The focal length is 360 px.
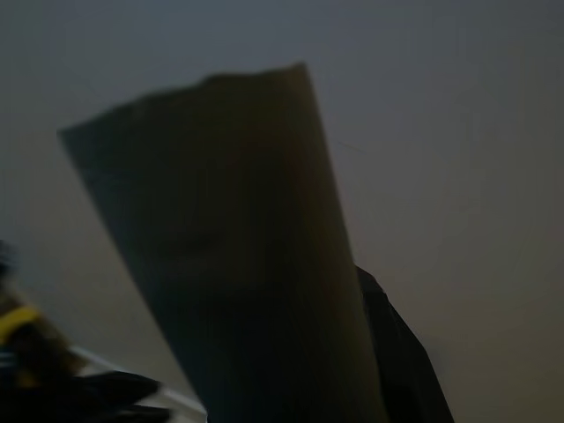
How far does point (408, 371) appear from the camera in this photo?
63mm

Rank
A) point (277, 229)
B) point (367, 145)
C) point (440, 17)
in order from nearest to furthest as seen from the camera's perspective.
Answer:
point (277, 229)
point (440, 17)
point (367, 145)

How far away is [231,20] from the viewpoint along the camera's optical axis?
0.28m

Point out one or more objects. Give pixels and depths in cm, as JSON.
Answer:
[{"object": "handle", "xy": [238, 256], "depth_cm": 6.2}]

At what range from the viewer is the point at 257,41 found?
0.28 metres

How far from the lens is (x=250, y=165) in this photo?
0.07 metres

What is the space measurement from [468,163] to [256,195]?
22.1 centimetres

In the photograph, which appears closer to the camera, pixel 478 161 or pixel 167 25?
pixel 478 161

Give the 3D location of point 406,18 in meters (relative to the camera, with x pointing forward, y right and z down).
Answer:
(0.216, 0.076, -0.115)

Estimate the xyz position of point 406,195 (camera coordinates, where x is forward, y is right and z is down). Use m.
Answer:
(0.276, 0.096, -0.010)

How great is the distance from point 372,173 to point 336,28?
10.8 cm

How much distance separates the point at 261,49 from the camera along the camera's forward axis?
0.908ft

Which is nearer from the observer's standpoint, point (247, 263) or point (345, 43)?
point (247, 263)

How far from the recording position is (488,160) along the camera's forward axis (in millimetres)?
232

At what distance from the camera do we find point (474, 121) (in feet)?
0.74

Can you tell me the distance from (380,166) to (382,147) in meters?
0.01

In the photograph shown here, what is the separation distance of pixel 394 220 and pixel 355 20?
153 mm

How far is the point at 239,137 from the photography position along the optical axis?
0.07 meters
